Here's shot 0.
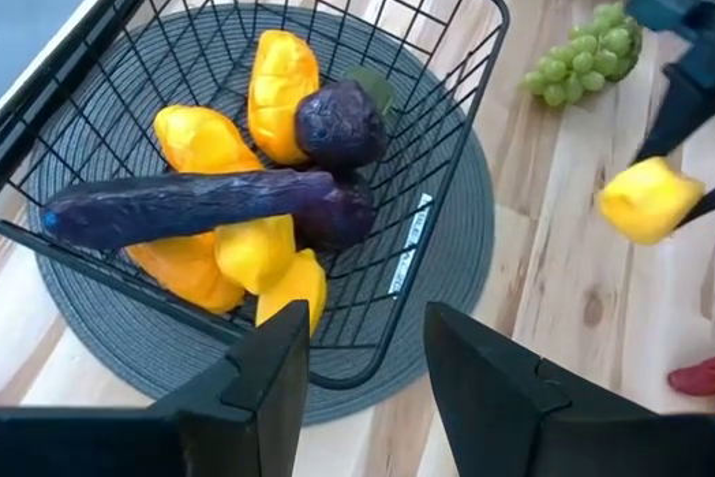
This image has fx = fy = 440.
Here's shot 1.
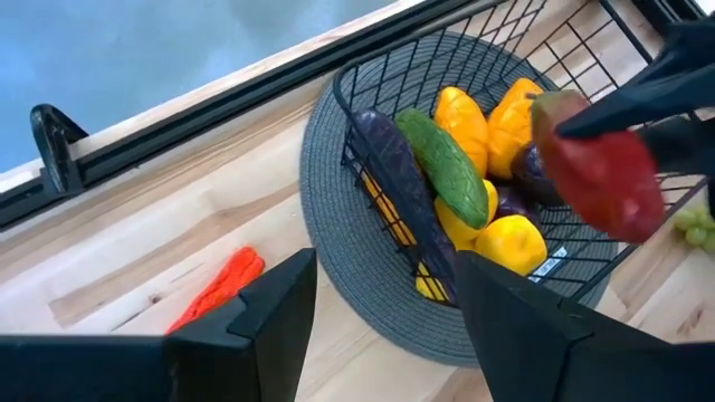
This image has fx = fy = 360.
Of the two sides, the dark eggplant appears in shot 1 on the right.
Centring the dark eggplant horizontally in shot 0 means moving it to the right.
